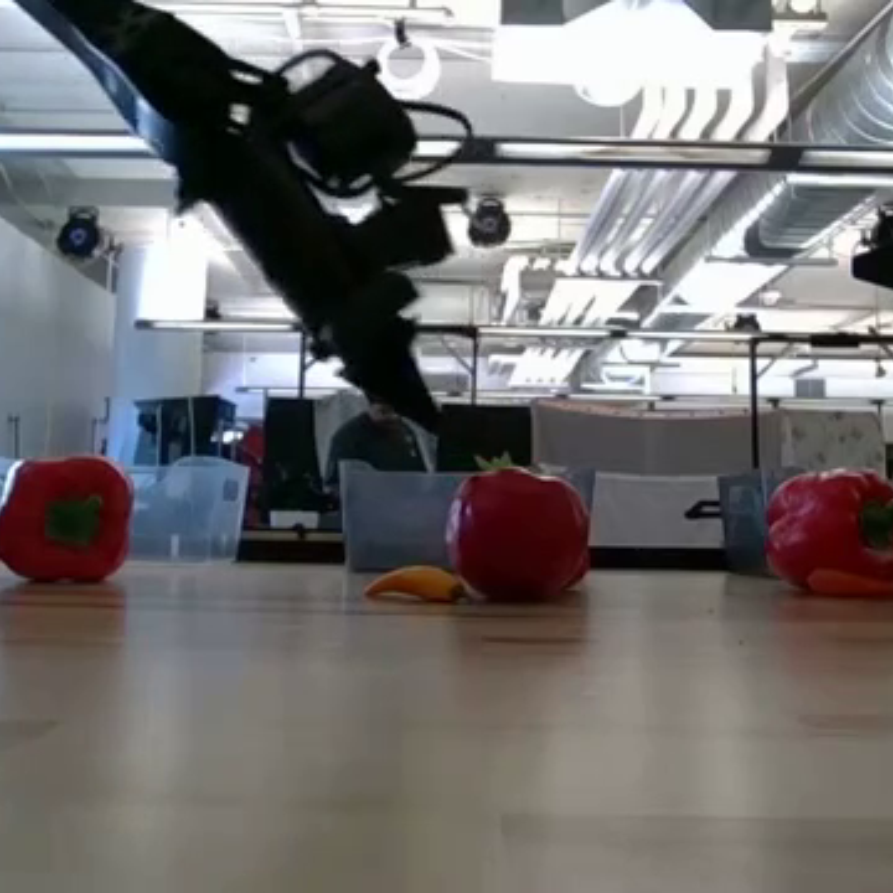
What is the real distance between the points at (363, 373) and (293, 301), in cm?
6.1
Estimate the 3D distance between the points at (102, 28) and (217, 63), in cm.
6.5
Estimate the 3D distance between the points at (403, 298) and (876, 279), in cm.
27.7
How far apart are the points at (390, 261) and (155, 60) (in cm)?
17.1
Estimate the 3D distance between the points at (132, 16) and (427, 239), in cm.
20.7
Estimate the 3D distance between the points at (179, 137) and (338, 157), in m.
0.093
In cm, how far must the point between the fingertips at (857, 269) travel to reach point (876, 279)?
1.6
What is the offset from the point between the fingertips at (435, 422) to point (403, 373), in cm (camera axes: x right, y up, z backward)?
-2.0, 3.1, 2.1
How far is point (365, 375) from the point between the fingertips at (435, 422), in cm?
6.0
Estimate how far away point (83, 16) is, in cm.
45.7
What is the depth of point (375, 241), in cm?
49.2
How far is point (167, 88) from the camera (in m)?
0.454
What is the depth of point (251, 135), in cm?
51.2
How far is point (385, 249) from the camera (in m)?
0.492
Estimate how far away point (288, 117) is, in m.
0.499
